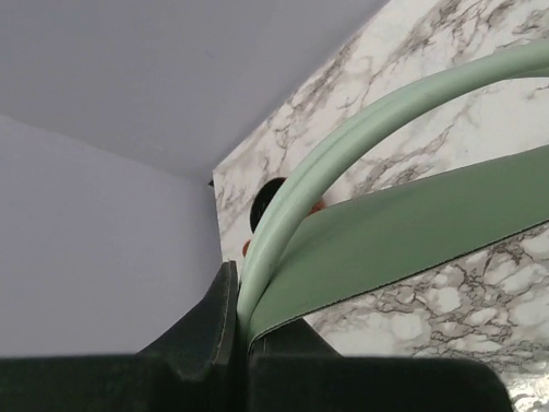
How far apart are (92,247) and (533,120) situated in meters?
0.491

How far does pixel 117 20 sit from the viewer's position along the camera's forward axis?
479mm

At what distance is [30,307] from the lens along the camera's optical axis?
445 millimetres

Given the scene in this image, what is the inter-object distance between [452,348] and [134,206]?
1.491 ft

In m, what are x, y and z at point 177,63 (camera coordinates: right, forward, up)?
(-0.121, 0.539, 0.176)

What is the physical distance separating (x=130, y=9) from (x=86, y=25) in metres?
0.053

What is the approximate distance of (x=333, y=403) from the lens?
3.2 cm

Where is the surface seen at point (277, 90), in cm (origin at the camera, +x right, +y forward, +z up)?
(0.4, 60.2, 16.1)

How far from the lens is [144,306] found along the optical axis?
537mm

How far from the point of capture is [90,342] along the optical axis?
46.7 cm

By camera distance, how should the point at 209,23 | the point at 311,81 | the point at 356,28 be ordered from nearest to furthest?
the point at 209,23, the point at 356,28, the point at 311,81

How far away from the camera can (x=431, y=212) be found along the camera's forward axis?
3.85 inches

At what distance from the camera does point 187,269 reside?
0.616 metres

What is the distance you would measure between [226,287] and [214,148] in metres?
0.570

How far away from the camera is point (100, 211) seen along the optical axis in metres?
0.570

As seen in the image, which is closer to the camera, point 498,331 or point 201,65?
point 498,331

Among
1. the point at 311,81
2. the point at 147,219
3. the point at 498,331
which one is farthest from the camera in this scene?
the point at 147,219

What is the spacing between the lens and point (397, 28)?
485 mm

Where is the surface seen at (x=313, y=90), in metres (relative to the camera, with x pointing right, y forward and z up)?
(0.052, 0.568, 0.151)

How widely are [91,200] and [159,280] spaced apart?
0.140m

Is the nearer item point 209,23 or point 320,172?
point 320,172

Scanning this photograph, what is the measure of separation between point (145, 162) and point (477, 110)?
47.8 cm

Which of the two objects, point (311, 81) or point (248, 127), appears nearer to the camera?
point (311, 81)
